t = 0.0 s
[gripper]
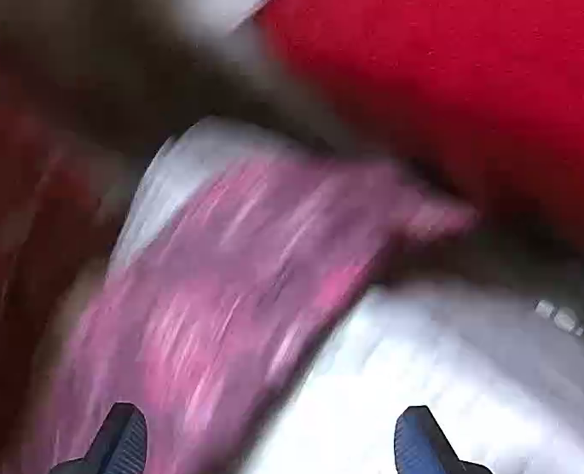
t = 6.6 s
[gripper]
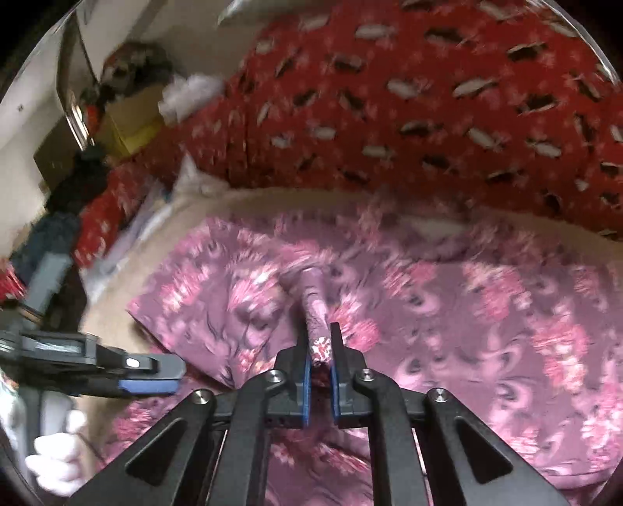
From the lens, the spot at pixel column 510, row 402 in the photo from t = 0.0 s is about 0.119 m away.
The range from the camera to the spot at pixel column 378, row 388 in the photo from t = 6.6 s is 0.067 m.
